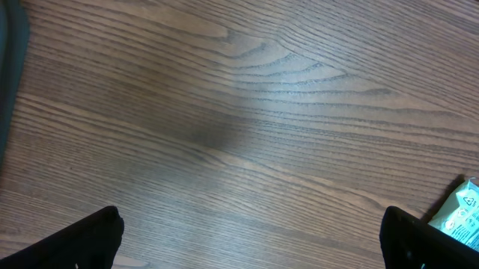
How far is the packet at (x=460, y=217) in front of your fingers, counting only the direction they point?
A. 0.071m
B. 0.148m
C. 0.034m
B.
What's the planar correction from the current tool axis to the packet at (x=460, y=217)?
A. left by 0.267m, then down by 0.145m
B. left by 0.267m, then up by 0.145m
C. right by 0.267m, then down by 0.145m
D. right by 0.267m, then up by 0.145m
C.
